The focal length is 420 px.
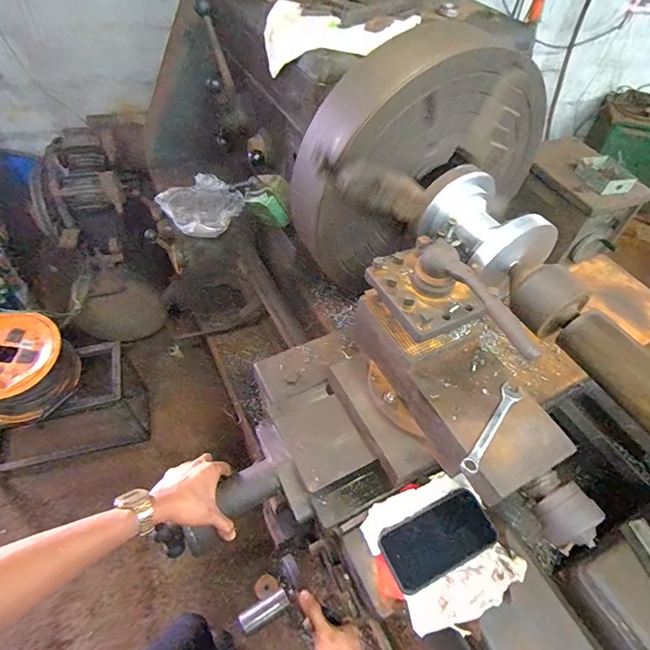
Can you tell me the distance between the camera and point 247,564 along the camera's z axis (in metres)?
1.30

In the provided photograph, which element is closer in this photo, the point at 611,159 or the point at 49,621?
the point at 49,621

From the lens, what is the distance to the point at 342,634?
1.931 feet

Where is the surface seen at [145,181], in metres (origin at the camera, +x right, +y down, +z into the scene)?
(-0.509, -0.407, 1.196)

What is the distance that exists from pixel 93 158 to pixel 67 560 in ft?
4.56

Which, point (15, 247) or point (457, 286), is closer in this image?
point (457, 286)

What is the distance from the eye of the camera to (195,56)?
106.2cm

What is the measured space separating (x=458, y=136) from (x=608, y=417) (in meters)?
0.57

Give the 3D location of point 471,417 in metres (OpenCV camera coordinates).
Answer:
(0.195, 0.124, 0.564)

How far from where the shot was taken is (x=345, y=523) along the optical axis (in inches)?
24.12

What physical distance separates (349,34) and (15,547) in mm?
924

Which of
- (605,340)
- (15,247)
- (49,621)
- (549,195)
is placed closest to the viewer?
(605,340)

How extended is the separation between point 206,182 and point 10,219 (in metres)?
0.97

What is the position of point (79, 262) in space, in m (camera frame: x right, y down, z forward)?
(-0.796, -0.202, 1.369)

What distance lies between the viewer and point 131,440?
152.7cm

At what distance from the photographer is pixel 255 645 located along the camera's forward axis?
3.751ft

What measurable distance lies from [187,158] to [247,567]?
1.22m

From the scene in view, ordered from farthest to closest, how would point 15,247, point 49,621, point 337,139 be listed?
point 15,247 > point 49,621 > point 337,139

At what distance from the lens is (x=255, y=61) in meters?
0.99

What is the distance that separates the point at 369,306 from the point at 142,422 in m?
1.22

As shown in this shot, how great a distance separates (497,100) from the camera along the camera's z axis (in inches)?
27.19

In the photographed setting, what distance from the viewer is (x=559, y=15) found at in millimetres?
2155

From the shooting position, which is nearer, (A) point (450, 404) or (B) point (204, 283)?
(A) point (450, 404)
